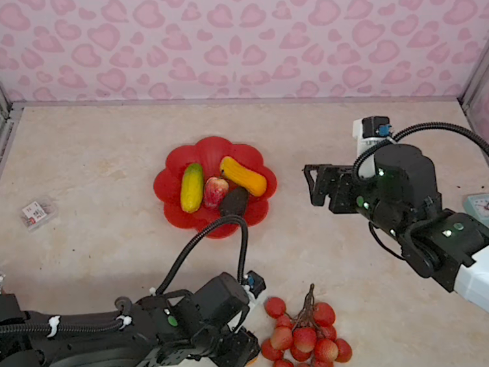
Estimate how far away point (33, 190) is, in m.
1.071
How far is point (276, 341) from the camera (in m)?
0.799
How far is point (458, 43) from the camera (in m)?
1.142
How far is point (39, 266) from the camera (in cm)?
95.3
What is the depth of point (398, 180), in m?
0.589
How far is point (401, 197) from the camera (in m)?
0.597
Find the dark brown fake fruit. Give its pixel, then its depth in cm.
(234, 202), 99.2 cm
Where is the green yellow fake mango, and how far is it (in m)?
(191, 184), 1.018 m
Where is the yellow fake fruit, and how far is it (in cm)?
(256, 184), 102.1 cm
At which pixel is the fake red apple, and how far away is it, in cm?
(214, 188), 101.6 cm
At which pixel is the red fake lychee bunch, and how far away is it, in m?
(304, 347), 0.796 m
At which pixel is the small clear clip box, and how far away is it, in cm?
(33, 215), 99.5 cm
